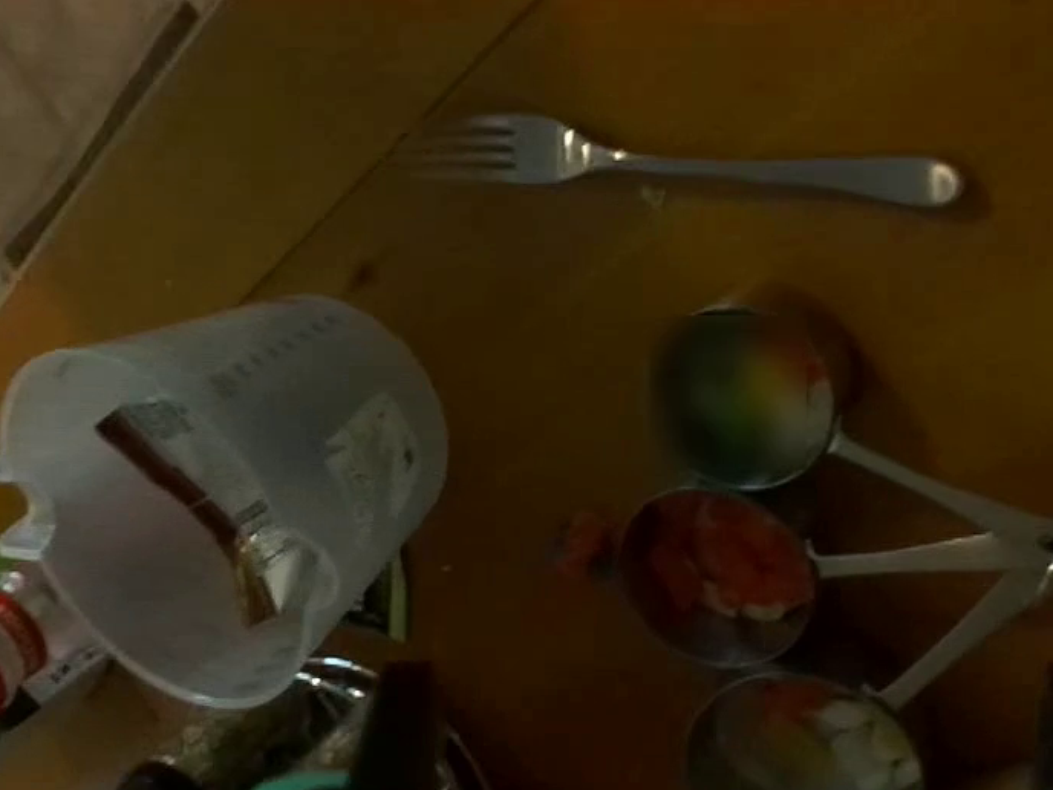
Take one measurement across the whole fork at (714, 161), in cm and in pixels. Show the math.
Actual span ≈ 18.6 cm
Endpoints: (413, 142), (963, 178)
Span in the image = √((963 − 413)² + (178 − 142)²) = 551 px
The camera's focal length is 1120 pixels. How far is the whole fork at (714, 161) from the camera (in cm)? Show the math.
Distance from the camera = focal length × actual span / span in the image = 1120 × 18.6 / 551 = 37.8 cm
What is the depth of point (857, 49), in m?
0.322
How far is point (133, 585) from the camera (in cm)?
42.9
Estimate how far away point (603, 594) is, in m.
0.464
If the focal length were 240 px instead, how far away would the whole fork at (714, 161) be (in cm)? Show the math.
Distance from the camera = focal length × actual span / span in the image = 240 × 18.6 / 551 = 8.1 cm
